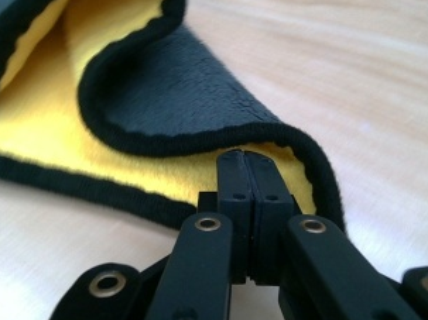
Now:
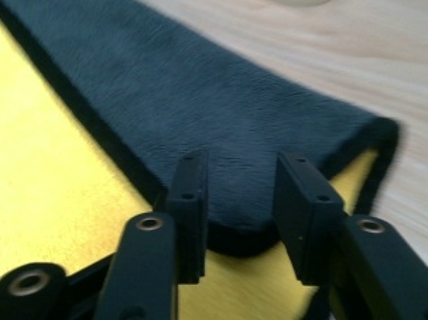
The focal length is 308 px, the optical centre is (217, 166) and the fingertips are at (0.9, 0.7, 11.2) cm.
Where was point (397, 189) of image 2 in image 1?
[339, 154]
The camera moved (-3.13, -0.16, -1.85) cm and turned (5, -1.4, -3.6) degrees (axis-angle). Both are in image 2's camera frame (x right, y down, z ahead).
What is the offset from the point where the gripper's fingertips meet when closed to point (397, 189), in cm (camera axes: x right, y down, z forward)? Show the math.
Match in image 1: (339, 154)
Lens distortion: small
Without the rotation = (339, 154) rotated by (-5, 1.4, 3.6) degrees = (348, 189)
Shift in x = 348 - 397 = -49 px
Pixels from centre = 348 - 217 = 131 px
Depth = (focal length · move right - pixels from centre · move ahead) / shift = (308 · (-3.13) - 131 · (-1.85)) / (-49) = (-964.04 - (-242.35)) / (-49) = -721.69 / (-49) = 14.7 cm
Right of the camera = (x - centre x) · depth / focal length = (397 - 217) · 14.7 / 308 = 8.6 cm
Down from the camera = (y - centre y) · depth / focal length = (189 - 166) · 14.7 / 308 = 1.1 cm
Offset = (right, down, depth) - fingertips = (8.6, 1.1, 14.7) - (0.9, 0.7, 11.2) = (7.7, 0.4, 3.5) cm
If I closed now, would that point be between the fingertips? no
